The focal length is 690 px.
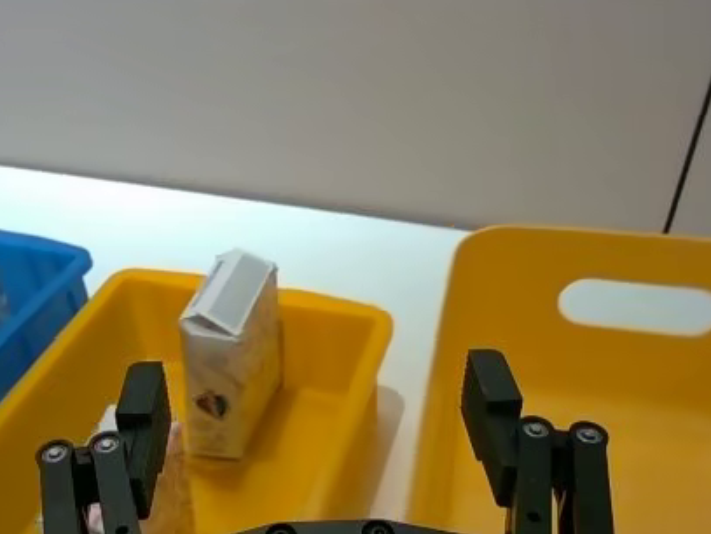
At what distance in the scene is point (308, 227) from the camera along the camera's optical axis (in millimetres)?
593

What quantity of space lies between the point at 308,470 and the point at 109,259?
275 mm

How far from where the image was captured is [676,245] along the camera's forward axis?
365 millimetres

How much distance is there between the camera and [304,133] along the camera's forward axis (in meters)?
0.582

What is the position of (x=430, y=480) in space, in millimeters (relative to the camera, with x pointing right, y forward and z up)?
(34, 318, -99)

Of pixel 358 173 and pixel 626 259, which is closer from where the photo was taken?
pixel 626 259

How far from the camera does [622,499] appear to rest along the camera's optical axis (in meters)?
0.369

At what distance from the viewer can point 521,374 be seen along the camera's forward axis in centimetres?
42.4

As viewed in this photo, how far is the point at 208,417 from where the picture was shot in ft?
1.170

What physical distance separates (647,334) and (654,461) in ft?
0.232

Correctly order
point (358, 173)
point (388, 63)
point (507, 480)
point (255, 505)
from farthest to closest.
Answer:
point (358, 173), point (388, 63), point (255, 505), point (507, 480)

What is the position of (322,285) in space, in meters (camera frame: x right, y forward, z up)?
(-0.026, 0.527, -0.014)

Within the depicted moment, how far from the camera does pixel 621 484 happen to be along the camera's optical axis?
1.236 ft

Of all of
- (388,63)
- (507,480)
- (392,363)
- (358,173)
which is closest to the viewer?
(507,480)

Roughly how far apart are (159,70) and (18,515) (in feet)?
1.269

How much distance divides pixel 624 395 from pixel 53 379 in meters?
0.330

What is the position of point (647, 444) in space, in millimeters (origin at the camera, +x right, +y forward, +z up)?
(165, 399, -101)

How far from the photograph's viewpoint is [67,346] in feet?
1.218

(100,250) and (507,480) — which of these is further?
(100,250)

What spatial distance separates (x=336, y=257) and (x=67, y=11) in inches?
12.20

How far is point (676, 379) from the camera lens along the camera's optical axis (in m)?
0.408

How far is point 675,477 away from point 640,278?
4.36 inches

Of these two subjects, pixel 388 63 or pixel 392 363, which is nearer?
pixel 392 363
